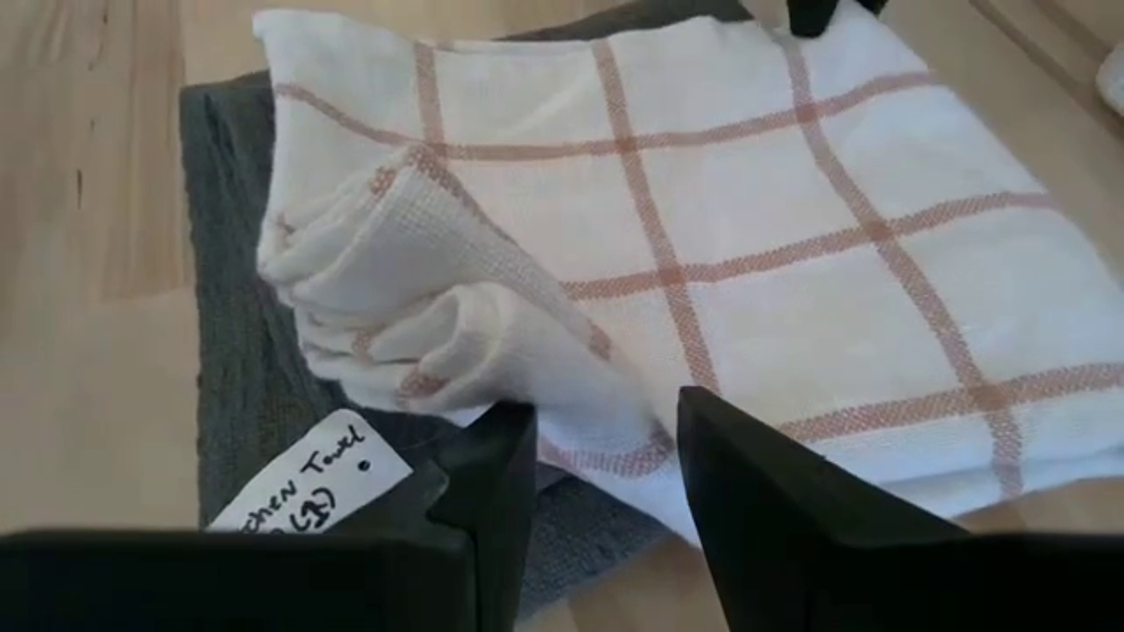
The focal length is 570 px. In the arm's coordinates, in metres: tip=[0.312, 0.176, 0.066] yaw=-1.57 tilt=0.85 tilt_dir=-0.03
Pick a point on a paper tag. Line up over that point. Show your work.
Paper tag: at (338, 471)
Spot straight below the gripper: (618, 418)
Error right in the picture ~ -0.061 m
Error up in the picture ~ -0.005 m
Picture right, in the arm's axes = (cos(yaw), sin(yaw)) = (cos(-1.57), sin(-1.57)) = (0.001, -1.000)
Picture up, in the arm's axes = (-sin(yaw), cos(yaw)) = (1.000, 0.001)
Move = error right * picture right + error up * picture up = -0.061 * (0.001, -1.000) + (-0.005) * (1.000, 0.001) = (-0.005, 0.061) m
Target = tip + move = (0.312, 0.176) + (-0.005, 0.061) = (0.307, 0.237) m
Length of the move = sqrt((-0.005)**2 + 0.061**2) = 0.061 m
Lined up already (within 0.02 m)? 0.061 >= 0.02, so no
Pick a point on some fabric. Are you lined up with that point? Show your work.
Fabric: at (705, 202)
Spot straight below the gripper: (618, 418)
Error right in the picture ~ 0.038 m
Error up in the picture ~ 0.088 m
Picture right, in the arm's axes = (cos(yaw), sin(yaw)) = (cos(-1.57), sin(-1.57)) = (0.001, -1.000)
Picture up, in the arm's axes = (-sin(yaw), cos(yaw)) = (1.000, 0.001)
Move = error right * picture right + error up * picture up = 0.038 * (0.001, -1.000) + 0.088 * (1.000, 0.001) = (0.088, -0.038) m
Target = tip + move = (0.312, 0.176) + (0.088, -0.038) = (0.400, 0.138) m
Length of the move = sqrt(0.088**2 + (-0.038)**2) = 0.096 m
Lined up (within 0.02 m)? 0.096 >= 0.02, so no
